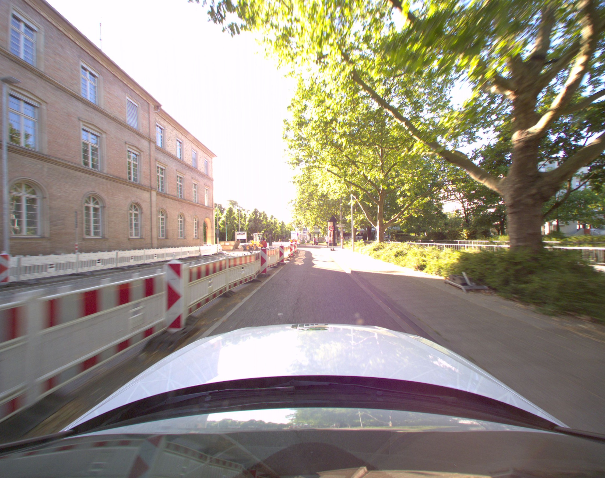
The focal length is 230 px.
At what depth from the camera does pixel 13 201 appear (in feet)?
34.2

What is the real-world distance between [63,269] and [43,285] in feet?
13.7

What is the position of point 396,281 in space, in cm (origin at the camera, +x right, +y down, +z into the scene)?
(289, 139, 731)

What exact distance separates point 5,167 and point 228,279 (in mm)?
12518

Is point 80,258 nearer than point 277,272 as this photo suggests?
No

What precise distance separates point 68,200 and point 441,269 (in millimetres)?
18780

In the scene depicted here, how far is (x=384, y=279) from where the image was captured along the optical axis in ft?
25.4

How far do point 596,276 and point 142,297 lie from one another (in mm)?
7252

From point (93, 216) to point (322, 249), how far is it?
2321cm

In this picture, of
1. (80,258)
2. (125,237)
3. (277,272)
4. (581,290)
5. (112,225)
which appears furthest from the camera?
(125,237)

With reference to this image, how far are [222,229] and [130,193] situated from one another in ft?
136

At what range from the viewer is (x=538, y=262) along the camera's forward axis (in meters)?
4.82

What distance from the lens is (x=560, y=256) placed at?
4.63 m

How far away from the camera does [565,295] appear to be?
388 centimetres

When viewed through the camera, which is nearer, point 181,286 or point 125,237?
point 181,286

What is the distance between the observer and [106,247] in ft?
48.9

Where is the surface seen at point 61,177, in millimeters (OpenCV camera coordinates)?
(-13353, -3215, 12339)

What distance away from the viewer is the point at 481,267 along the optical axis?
18.4ft

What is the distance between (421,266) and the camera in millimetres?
9157

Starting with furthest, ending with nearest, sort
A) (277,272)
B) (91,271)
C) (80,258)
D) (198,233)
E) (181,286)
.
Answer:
(198,233)
(91,271)
(80,258)
(277,272)
(181,286)

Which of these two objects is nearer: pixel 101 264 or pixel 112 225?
pixel 101 264

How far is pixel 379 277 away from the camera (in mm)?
8141

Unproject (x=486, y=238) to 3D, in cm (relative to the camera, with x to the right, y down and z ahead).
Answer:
(478, 2, 601)
